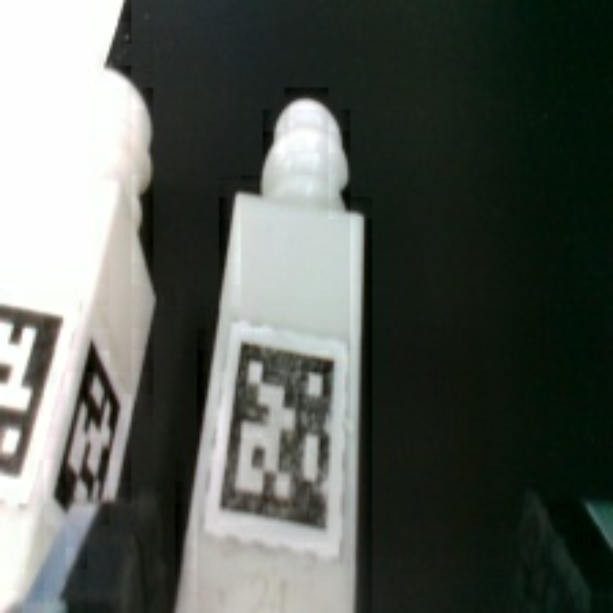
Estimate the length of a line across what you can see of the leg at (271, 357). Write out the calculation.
Physical size ≈ 2.8 cm
Edges: (218, 356), (357, 360)
Size in pixels = √((357 − 218)² + (360 − 356)²) = 139 px
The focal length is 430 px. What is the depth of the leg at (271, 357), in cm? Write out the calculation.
Depth = focal length × physical size / size in pixels = 430 × 2.8 / 139 = 8.7 cm
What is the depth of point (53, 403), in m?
0.082
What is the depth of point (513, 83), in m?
0.161
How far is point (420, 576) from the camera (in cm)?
10.5
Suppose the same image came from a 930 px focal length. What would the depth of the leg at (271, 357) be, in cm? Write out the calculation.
Depth = focal length × physical size / size in pixels = 930 × 2.8 / 139 = 18.7 cm
